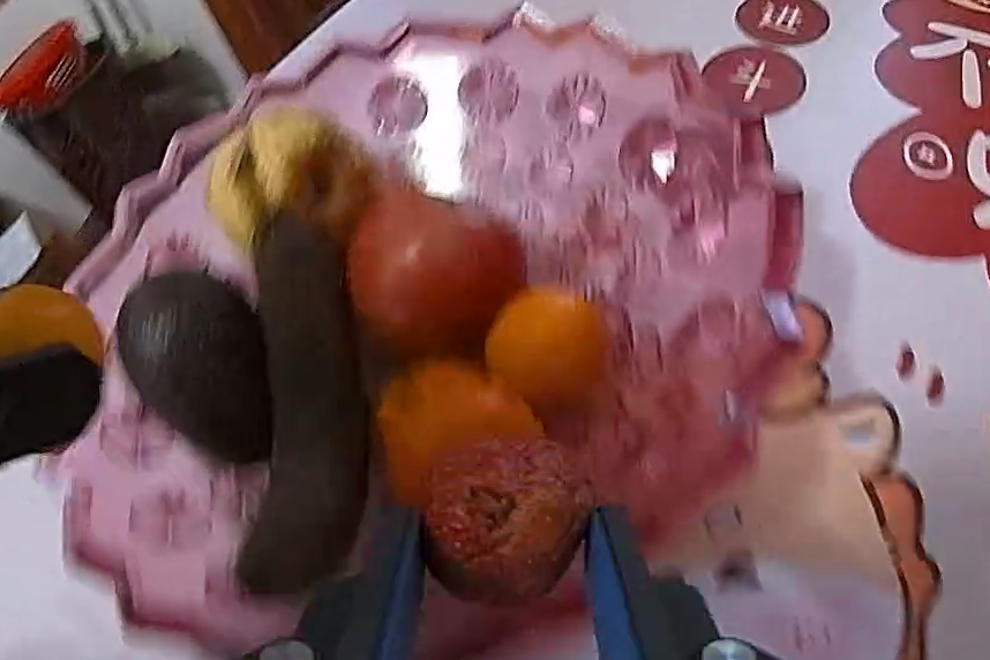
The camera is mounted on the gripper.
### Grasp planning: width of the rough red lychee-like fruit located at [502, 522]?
2.8 centimetres

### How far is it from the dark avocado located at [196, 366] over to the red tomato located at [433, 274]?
8.5 centimetres

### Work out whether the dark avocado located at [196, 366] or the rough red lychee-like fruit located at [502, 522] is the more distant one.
the dark avocado

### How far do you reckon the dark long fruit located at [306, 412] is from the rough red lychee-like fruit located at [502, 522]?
12.4 centimetres

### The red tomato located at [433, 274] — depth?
23.0 centimetres

